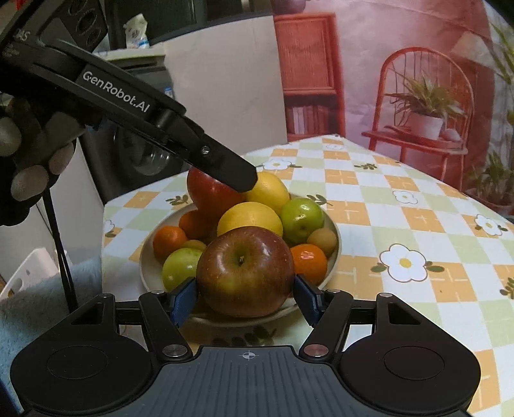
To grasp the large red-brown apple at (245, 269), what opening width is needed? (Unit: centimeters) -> Just about 5.5 centimetres.
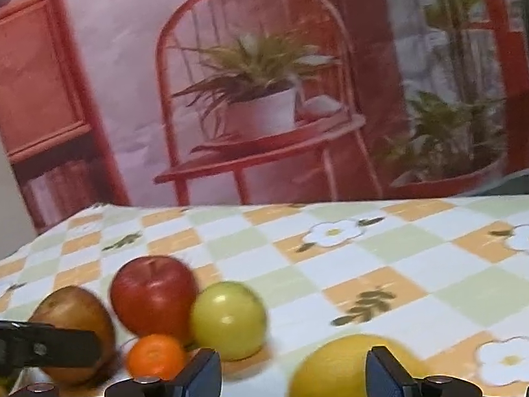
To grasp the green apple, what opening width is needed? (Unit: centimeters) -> Just about 4.5 centimetres.
